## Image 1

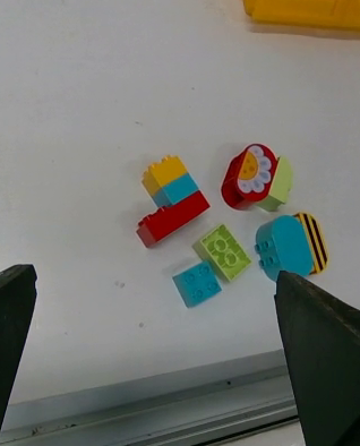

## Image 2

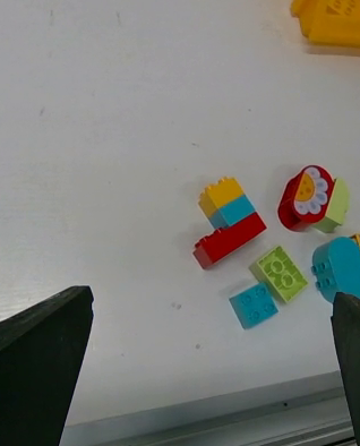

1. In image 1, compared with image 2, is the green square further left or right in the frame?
left
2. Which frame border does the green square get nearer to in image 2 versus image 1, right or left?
right
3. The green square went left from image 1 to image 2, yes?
no
